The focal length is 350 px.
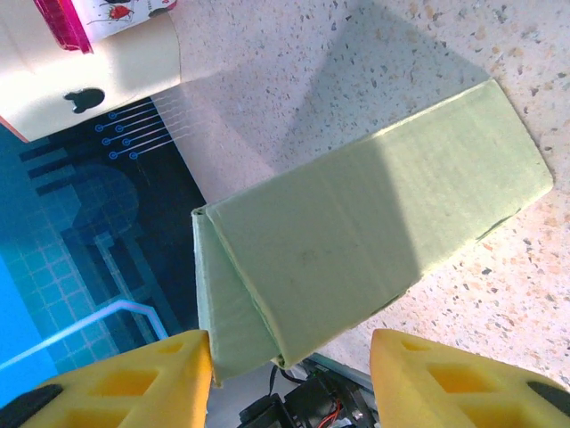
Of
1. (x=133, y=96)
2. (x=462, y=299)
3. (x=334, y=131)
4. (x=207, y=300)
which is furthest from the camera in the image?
(x=133, y=96)

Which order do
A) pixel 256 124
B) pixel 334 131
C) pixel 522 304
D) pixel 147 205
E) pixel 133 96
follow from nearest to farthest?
pixel 522 304 < pixel 334 131 < pixel 256 124 < pixel 133 96 < pixel 147 205

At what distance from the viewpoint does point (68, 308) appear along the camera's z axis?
2.309ft

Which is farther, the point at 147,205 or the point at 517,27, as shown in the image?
the point at 147,205

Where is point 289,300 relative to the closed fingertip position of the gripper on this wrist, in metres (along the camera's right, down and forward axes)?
(-0.001, -0.015, -0.012)

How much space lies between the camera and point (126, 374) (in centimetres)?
7.2

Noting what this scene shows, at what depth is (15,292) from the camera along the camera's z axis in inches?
27.05

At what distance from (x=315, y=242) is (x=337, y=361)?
37.8 cm

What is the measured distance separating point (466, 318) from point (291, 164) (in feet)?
0.532

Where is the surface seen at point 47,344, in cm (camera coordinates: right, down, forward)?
(-47.1, 25.1, 68.1)

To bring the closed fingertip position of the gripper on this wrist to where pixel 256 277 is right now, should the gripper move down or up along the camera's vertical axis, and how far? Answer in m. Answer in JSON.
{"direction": "up", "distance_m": 0.021}

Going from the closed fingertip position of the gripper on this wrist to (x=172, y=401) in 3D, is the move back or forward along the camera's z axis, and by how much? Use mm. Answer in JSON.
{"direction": "back", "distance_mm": 29}

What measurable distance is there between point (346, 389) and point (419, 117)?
15.66 inches

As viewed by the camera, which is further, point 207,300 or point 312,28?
point 312,28

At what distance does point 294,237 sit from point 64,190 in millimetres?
827

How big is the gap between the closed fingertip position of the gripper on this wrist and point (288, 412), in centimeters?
41.1

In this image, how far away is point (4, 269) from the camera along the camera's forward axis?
0.691 m

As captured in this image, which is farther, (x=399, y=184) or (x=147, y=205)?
(x=147, y=205)

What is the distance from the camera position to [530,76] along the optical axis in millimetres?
101

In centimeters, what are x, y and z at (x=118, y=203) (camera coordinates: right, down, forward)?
(-37.4, -3.1, 77.5)

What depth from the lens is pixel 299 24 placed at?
0.606 ft

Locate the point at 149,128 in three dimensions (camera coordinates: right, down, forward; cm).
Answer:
(-32.9, -21.2, 83.2)

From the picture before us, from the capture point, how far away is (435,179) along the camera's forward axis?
0.098m

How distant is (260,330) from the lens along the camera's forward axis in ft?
0.266

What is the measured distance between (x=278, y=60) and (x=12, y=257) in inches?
29.59

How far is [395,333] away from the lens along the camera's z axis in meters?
0.085

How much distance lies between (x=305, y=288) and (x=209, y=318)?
0.077 ft
